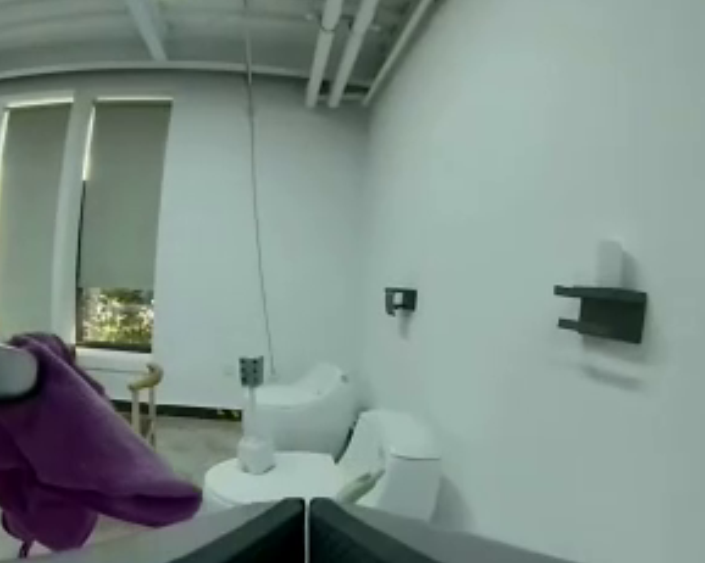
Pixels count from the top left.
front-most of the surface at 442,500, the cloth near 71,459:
the cloth near 71,459
